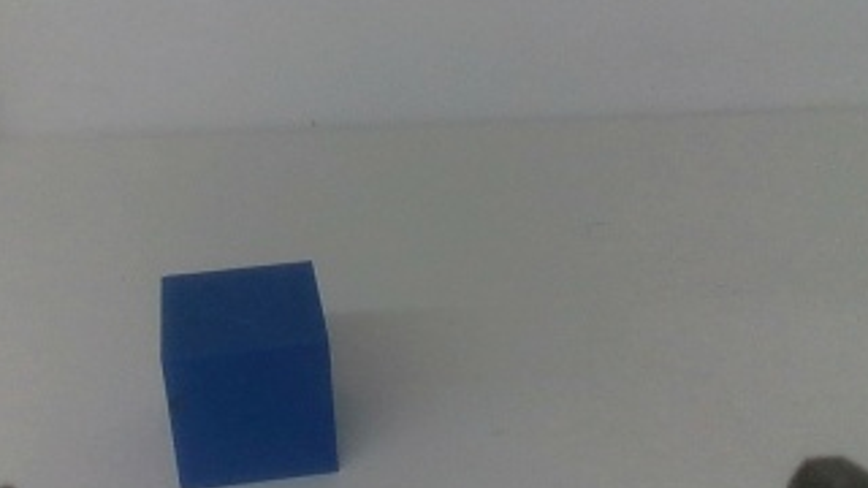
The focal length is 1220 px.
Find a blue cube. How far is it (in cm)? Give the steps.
Location: (245, 318)
Endpoints: (237, 269), (258, 479)
Apparent size = sqrt((258 - 237)**2 + (479 - 269)**2) = 211 px
Physical size ~ 6.7 cm
Depth = focal length * physical size / apparent size = 1220 * 6.7 / 211 = 38.7 cm
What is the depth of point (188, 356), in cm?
35.3
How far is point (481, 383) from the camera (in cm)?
42.9
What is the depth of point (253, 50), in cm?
62.2
